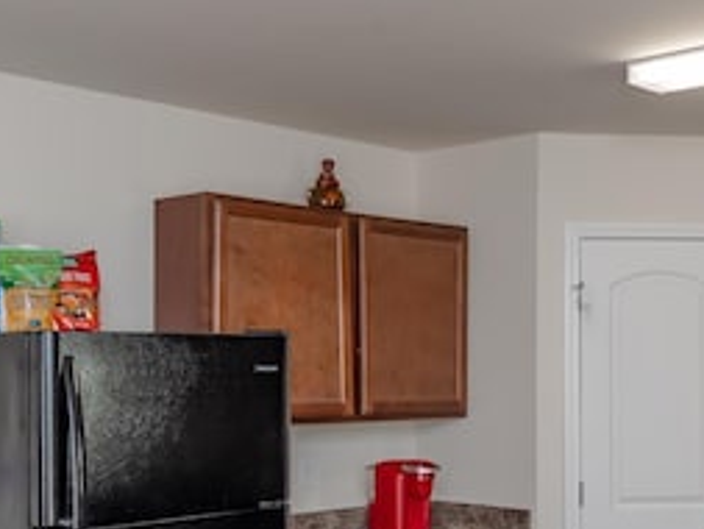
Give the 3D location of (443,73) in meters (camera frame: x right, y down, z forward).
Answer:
(0.27, -0.55, 3.56)

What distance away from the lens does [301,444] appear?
14.3 feet

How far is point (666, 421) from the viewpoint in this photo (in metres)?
4.29

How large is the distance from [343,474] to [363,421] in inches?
12.3

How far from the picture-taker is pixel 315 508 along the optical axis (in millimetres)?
4393

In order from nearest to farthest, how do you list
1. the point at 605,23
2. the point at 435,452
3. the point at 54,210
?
the point at 605,23, the point at 54,210, the point at 435,452

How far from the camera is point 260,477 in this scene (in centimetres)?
340

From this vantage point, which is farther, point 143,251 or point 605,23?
point 143,251

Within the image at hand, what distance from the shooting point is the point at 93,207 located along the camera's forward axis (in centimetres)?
392

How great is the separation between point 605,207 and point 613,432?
0.83m

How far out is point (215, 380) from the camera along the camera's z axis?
3337 mm

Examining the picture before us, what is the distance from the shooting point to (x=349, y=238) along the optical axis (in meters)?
4.13

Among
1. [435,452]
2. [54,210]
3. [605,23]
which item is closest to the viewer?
[605,23]

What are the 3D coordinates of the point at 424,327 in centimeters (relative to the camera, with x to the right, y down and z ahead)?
(27, 23, 438)

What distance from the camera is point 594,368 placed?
4315 millimetres

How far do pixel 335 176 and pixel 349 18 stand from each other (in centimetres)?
150

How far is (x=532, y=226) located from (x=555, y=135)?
0.34 metres

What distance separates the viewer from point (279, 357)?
11.5ft

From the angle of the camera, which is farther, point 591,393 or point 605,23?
point 591,393

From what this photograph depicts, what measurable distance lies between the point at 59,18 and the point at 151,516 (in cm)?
127

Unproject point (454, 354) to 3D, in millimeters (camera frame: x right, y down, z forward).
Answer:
(389, 341, 4482)

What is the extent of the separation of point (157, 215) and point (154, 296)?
0.85 feet

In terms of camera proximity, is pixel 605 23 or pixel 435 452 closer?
pixel 605 23
